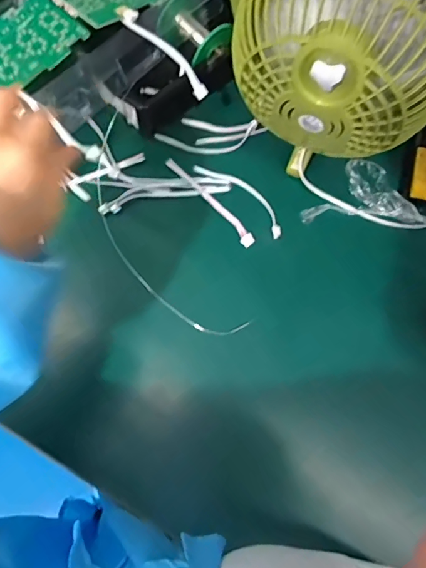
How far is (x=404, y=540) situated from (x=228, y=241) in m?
0.331

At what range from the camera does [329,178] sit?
0.511 meters

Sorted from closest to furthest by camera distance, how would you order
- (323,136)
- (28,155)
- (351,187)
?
1. (28,155)
2. (323,136)
3. (351,187)

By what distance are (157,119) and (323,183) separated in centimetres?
21.4

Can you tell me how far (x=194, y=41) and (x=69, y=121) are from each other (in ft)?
0.561

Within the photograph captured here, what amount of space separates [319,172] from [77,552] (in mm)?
425

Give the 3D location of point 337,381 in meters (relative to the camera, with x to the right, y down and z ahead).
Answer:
(0.131, 0.103, 0.474)

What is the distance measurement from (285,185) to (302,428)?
0.267 metres

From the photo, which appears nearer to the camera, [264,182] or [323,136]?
[323,136]

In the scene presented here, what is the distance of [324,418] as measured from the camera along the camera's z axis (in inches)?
18.22

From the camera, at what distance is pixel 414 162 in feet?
1.655

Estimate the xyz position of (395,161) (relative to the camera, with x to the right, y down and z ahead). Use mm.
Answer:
(212, -142, 520)

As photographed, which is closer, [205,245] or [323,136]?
[323,136]

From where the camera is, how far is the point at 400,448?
445mm

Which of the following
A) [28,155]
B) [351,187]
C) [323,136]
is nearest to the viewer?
[28,155]

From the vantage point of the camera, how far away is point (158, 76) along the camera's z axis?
0.522 meters

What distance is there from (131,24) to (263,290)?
11.94 inches

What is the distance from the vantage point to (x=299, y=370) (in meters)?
0.478

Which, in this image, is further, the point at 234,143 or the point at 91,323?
the point at 234,143

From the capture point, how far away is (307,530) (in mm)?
419

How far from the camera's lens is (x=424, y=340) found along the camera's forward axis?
0.469m

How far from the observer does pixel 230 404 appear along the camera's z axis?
46.1 cm

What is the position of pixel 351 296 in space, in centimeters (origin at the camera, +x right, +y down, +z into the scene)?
(15.1, 1.4, 48.9)
